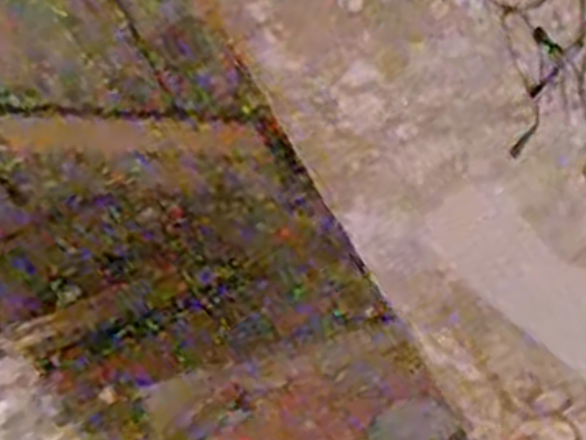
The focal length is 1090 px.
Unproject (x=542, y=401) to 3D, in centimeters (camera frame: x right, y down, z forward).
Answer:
(12.9, 9.4, 54.9)

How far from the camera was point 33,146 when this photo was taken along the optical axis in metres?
1.41

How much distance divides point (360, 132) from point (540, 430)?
0.676 ft

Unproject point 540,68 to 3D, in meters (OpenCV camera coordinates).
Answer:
(0.150, -0.093, 0.652)

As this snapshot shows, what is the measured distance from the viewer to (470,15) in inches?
26.66

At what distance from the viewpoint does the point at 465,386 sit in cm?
56.4

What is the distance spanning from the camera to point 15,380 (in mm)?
1465

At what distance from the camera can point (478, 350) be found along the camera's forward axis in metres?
0.57

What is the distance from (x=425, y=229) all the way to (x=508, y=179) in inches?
2.14

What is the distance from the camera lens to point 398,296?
58.9cm

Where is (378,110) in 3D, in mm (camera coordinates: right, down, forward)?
(51, -64, 648)

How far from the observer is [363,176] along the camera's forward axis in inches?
24.66

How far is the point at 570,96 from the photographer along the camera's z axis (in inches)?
25.17

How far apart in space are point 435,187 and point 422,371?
4.18 inches

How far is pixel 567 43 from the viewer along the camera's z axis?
0.66 meters
